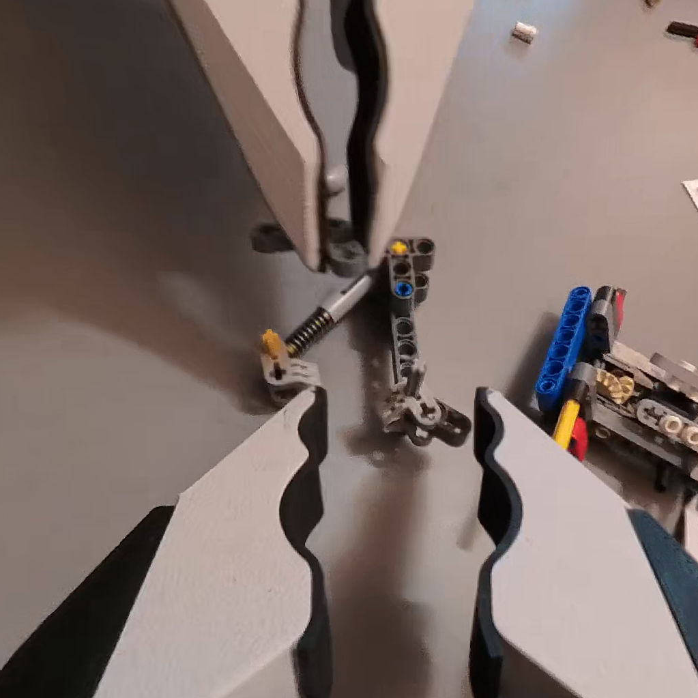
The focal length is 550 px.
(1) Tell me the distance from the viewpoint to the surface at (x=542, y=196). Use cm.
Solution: 23.8 cm from the camera.
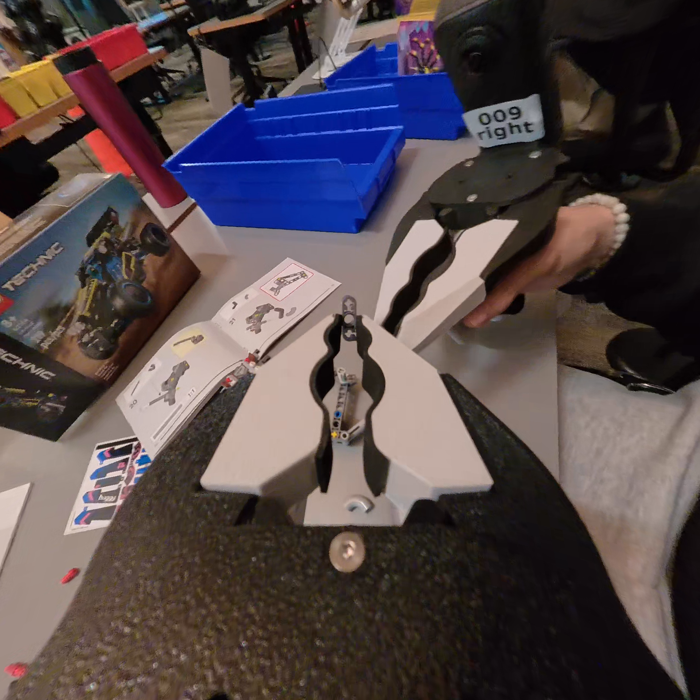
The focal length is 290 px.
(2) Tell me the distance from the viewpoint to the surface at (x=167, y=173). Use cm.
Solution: 54.0 cm from the camera.
